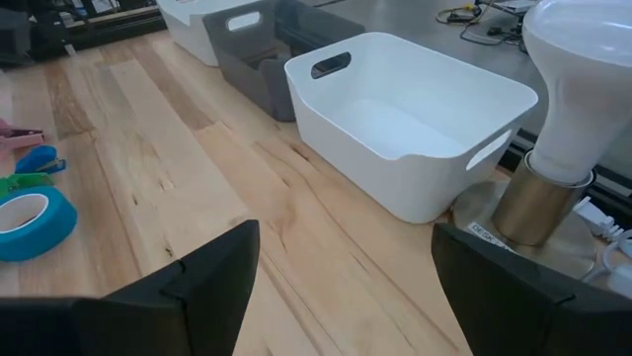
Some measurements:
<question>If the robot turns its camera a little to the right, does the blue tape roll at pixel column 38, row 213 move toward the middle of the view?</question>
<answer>No.</answer>
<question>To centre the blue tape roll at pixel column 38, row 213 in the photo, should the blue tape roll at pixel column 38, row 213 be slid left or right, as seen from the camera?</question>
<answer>Right.</answer>
